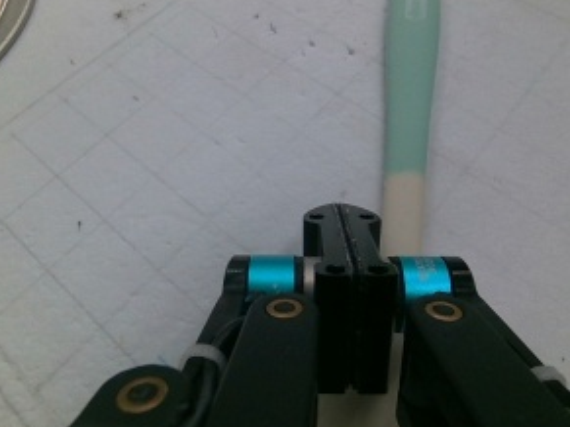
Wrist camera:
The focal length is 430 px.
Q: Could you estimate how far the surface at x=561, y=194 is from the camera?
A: about 118 millimetres
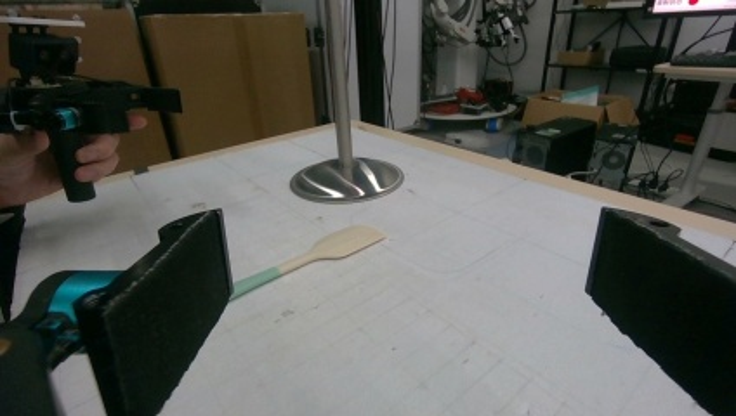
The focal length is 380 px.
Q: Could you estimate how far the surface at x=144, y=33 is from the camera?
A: about 1423 millimetres
